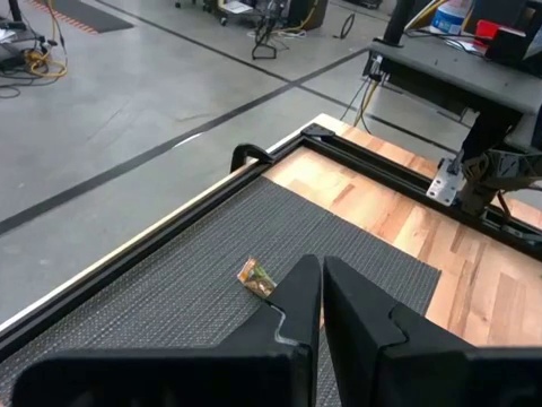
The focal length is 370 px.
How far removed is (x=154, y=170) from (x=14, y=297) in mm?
914

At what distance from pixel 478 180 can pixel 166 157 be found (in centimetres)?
180.9

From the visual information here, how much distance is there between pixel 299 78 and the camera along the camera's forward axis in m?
3.361

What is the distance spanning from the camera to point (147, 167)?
6.709 ft

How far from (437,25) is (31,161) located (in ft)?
6.583

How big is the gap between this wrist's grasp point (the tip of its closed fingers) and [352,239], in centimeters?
51.1

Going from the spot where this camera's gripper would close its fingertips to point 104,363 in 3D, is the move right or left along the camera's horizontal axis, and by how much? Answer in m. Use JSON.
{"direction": "left", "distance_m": 0.031}

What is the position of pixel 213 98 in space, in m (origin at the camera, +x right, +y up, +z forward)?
(-0.429, 0.791, 2.797)

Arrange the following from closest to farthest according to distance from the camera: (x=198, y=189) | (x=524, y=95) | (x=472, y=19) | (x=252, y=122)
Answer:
(x=524, y=95) < (x=472, y=19) < (x=198, y=189) < (x=252, y=122)

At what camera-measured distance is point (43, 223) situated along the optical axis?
1.649 metres

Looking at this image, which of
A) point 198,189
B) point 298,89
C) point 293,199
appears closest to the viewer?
point 293,199

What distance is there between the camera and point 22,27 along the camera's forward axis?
2.794 metres

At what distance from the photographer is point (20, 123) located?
2.204m

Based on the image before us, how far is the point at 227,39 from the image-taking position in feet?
12.648

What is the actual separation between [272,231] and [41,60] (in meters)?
2.959

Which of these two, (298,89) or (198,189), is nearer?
(198,189)

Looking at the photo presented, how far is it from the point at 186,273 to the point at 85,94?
250.9cm

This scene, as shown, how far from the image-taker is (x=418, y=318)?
0.066 meters

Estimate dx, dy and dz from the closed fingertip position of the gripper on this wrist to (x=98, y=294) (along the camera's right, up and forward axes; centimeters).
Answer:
(-22.8, -9.3, 35.2)

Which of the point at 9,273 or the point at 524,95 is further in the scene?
the point at 9,273

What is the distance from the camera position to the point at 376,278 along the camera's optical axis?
1.790ft

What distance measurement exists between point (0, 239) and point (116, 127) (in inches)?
39.40

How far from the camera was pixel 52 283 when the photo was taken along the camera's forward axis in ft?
4.663

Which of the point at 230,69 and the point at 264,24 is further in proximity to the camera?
the point at 264,24

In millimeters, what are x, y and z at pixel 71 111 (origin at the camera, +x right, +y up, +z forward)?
(-1268, 587, 2380)

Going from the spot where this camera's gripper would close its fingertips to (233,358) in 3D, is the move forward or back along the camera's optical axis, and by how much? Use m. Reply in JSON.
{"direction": "back", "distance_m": 0.074}

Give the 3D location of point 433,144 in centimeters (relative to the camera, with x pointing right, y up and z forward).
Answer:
(129.3, 47.3, 285.5)
